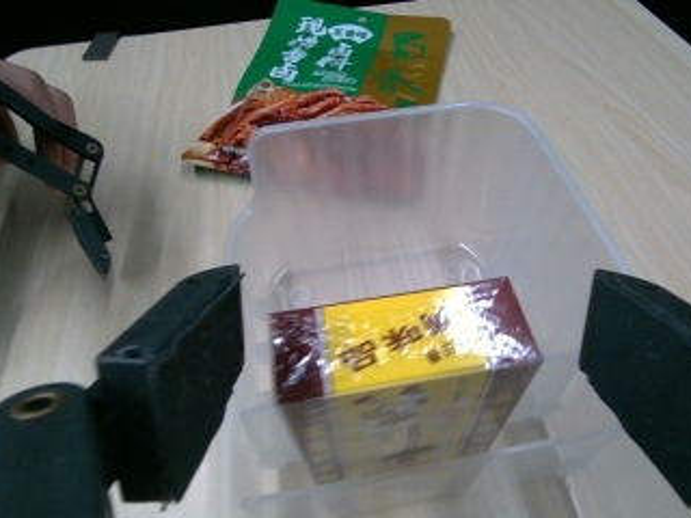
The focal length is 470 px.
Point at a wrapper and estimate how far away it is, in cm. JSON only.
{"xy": [407, 367], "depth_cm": 10.1}
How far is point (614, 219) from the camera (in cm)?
29.1
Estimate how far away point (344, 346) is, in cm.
10.4
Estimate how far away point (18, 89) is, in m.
0.235
